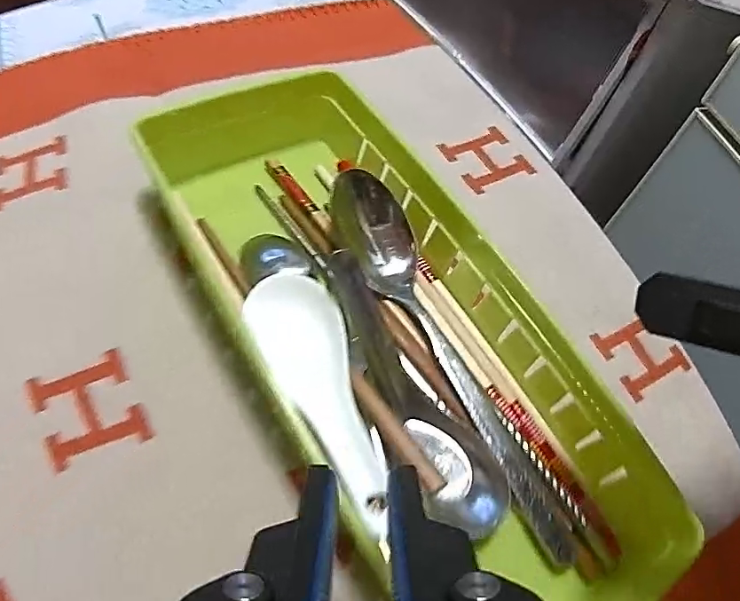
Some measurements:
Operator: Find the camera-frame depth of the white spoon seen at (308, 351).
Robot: roughly 21 cm
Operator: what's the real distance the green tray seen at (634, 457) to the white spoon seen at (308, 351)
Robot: roughly 14 cm
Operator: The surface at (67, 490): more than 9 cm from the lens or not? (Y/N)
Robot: Y
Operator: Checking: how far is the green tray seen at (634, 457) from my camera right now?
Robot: roughly 20 cm
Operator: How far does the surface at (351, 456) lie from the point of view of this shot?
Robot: roughly 19 cm
